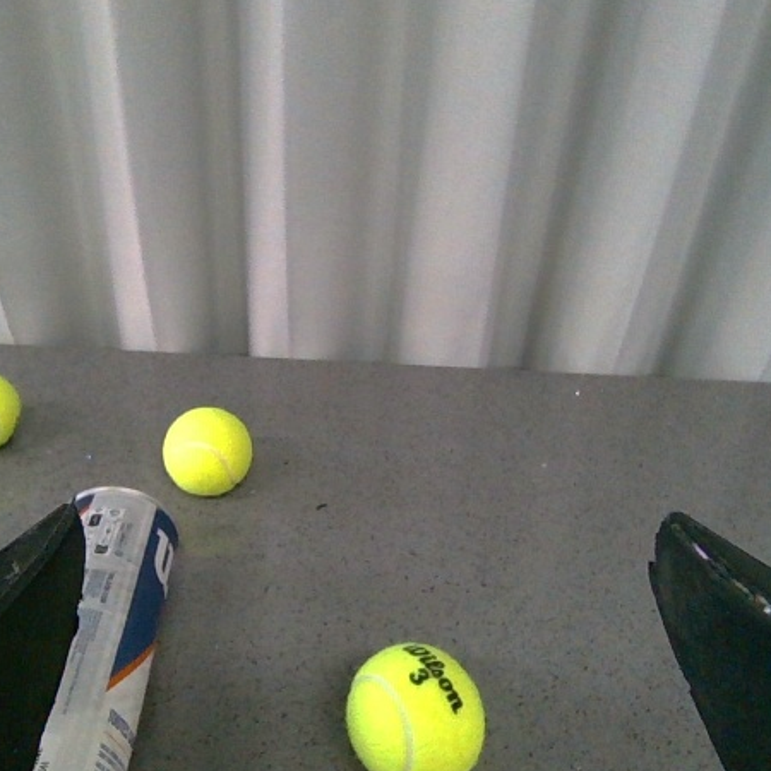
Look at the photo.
gripper advance needed to reach the Wilson ball	11.4 cm
the can side-to-side offset from the gripper axis	left: 10.6 cm
left or right from the fingertips to the Wilson ball	right
the can forward separation from fingertips along the gripper's axis	16.5 cm
